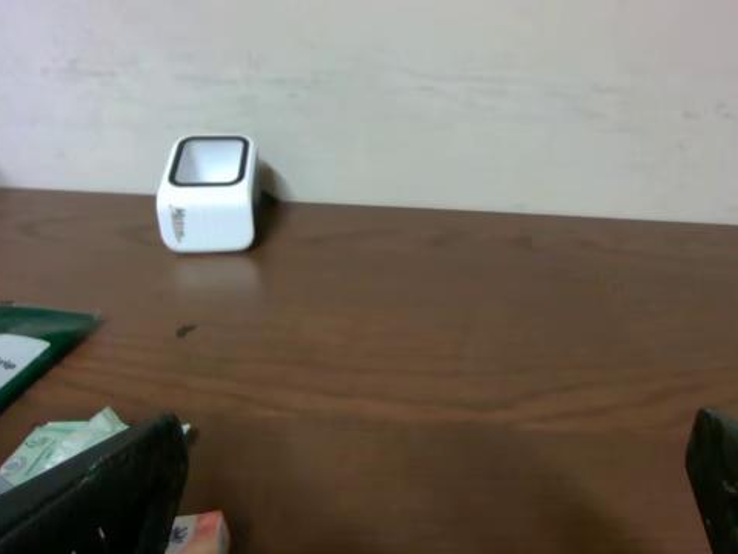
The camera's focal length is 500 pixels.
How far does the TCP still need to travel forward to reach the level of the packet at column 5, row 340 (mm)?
approximately 223 mm
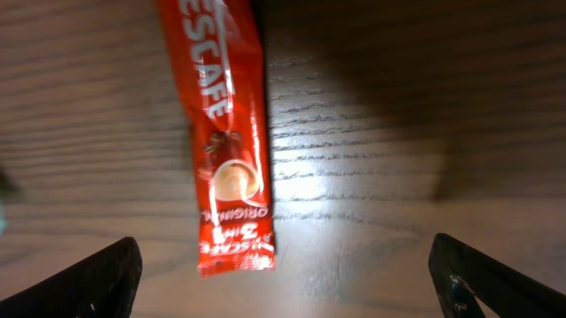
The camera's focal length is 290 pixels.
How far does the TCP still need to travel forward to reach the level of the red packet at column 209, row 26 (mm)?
approximately 9 mm
